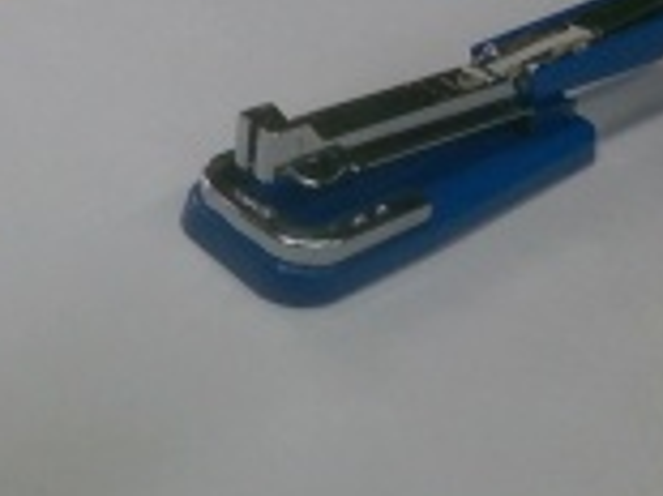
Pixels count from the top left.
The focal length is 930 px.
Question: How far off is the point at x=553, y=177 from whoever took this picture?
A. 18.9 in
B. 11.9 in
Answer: B

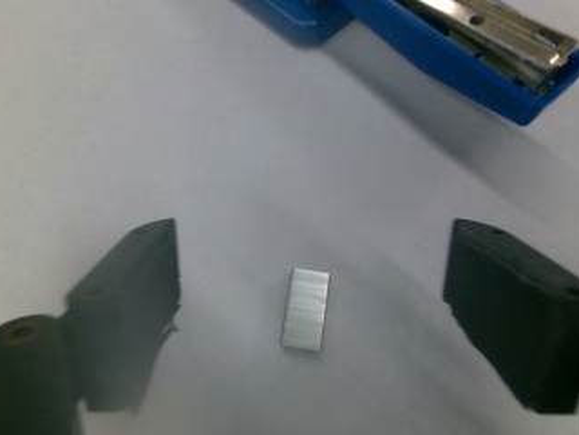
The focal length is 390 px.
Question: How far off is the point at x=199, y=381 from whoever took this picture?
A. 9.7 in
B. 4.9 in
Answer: B

